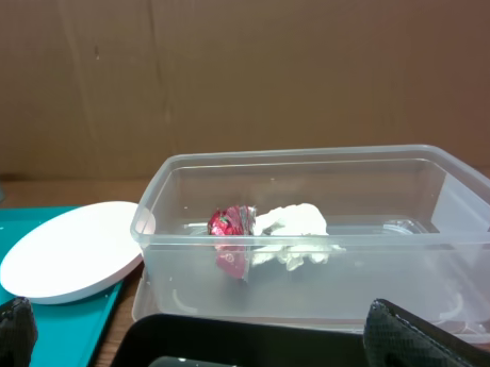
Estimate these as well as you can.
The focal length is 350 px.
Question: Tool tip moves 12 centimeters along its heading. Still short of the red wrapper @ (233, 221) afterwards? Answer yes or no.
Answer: yes

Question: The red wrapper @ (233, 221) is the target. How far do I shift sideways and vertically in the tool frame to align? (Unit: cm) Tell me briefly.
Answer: You'd move 4.0 centimeters right and 13.1 centimeters down.

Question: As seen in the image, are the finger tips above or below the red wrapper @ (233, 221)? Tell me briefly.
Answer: In the image, the finger tips are below the red wrapper @ (233, 221).

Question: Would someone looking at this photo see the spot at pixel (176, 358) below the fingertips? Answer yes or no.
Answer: Yes.

